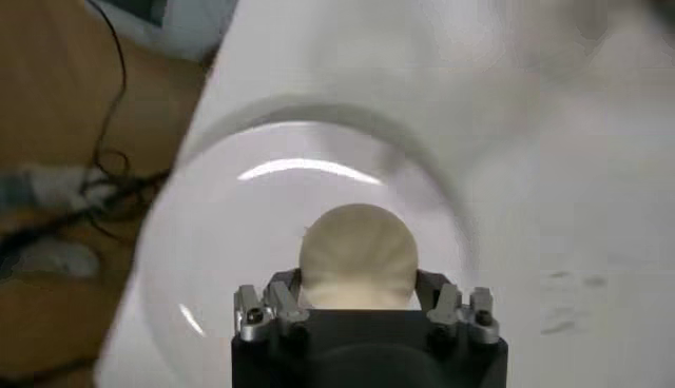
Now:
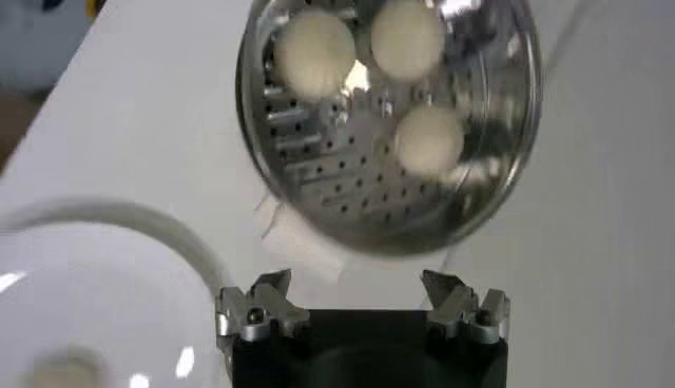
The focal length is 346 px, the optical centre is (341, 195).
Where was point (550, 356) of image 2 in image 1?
out of view
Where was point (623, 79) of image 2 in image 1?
out of view
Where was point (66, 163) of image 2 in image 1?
[275, 54]
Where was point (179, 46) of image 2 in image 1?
out of view
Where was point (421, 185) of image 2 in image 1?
out of view
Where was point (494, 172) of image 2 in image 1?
out of view
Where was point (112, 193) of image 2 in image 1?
[325, 91]
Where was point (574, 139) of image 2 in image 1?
out of view
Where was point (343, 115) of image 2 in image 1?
out of view
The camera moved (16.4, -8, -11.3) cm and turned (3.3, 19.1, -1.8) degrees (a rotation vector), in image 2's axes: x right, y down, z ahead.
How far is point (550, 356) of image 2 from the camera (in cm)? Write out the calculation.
Match in image 1: out of view, so can't triangulate
Depth ≈ 55.8 cm
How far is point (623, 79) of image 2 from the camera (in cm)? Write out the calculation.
Match in image 1: out of view, so can't triangulate
Depth ≈ 53.5 cm
